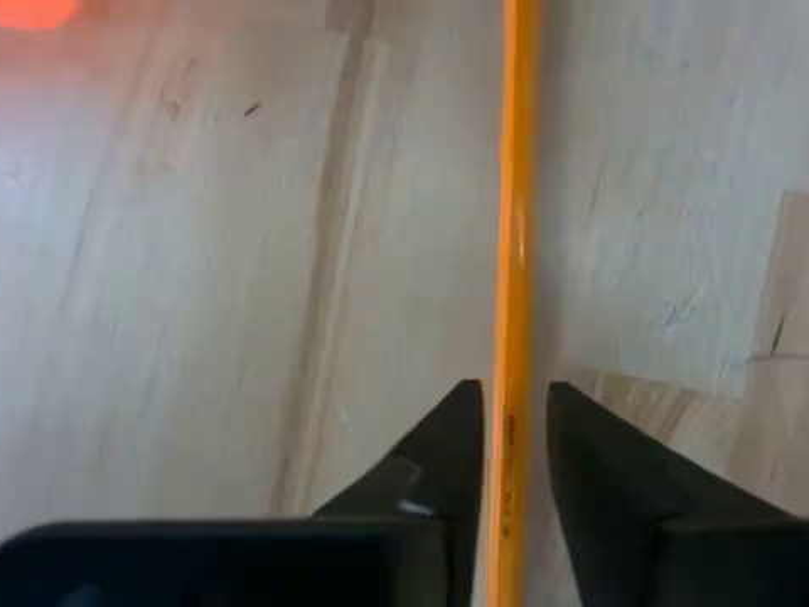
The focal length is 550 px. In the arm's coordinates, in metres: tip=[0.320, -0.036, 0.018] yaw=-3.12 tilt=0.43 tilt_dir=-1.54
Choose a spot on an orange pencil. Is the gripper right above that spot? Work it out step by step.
Orange pencil: at (511, 430)
Where the gripper would land: (511, 398)
Error right in the picture ≈ 0.000 m
Error up in the picture ≈ -0.007 m
Picture right, in the arm's axes = (cos(yaw), sin(yaw)) = (cos(-3.12), sin(-3.12)) = (-1.000, -0.022)
Picture up, in the arm's axes = (-sin(yaw), cos(yaw)) = (0.022, -1.000)
Move = error right · picture right + error up · picture up = 0.000 · (-1.000, -0.022) + (-0.007) · (0.022, -1.000) = (0.000, 0.007) m
Goal = tip + move = (0.320, -0.036) + (0.000, 0.007) = (0.320, -0.029) m
Distance to move = √(0.000² + 0.007²) = 0.007 m
Lined up (within 0.02 m)? 0.007 < 0.02, so yes
